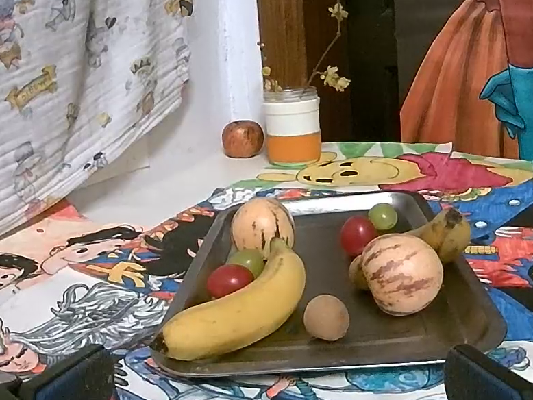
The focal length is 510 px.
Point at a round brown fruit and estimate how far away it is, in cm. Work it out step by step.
Pixel: (325, 316)
Endpoints: (326, 294), (326, 341)
Size in pixels = 341 - 294 = 47 px
Physical size ≈ 2.8 cm
Distance from the camera = focal length · physical size / size in pixels = 510 · 2.8 / 47 = 30.4 cm
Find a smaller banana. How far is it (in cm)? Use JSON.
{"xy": [444, 233], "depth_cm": 30.8}
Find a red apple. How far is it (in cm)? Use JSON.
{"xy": [243, 140], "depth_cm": 79.3}
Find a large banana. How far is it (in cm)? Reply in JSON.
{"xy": [238, 311], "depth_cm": 28.7}
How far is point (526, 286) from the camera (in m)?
0.330
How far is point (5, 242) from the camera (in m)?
0.475
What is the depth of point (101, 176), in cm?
62.0
